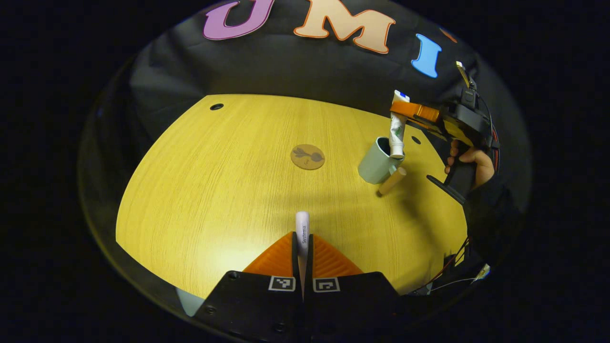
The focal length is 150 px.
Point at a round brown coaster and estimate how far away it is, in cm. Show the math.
Pixel: (307, 156)
Opposite edges: (290, 157), (325, 157)
Apparent size = 325 - 290 = 35 px
Real size ≈ 8.2 cm
Depth = focal length * real size / apparent size = 150 * 8.2 / 35 = 35.1 cm
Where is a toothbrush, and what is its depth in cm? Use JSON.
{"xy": [302, 229], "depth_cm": 13.8}
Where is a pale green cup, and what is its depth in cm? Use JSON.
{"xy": [377, 162], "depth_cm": 27.9}
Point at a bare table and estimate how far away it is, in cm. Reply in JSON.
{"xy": [214, 190], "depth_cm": 25.8}
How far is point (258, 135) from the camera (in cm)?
37.6
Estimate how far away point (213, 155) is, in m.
0.312
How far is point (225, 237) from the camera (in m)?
0.207
